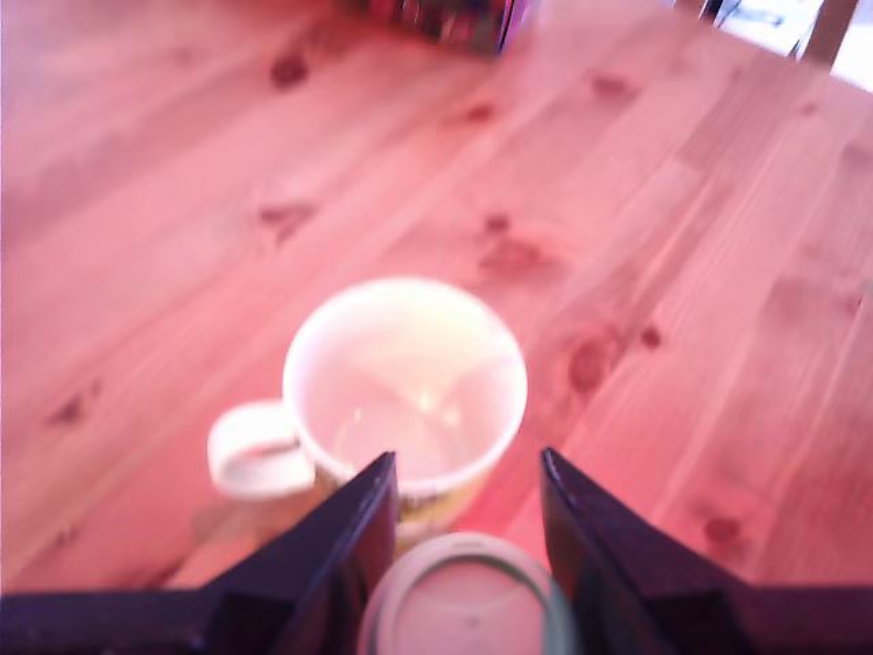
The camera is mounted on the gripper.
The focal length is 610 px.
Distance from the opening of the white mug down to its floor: 7.5 cm
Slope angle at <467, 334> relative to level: 79 degrees
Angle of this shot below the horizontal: 54 degrees
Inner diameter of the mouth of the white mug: 7.4 cm
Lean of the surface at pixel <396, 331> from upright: 7 degrees
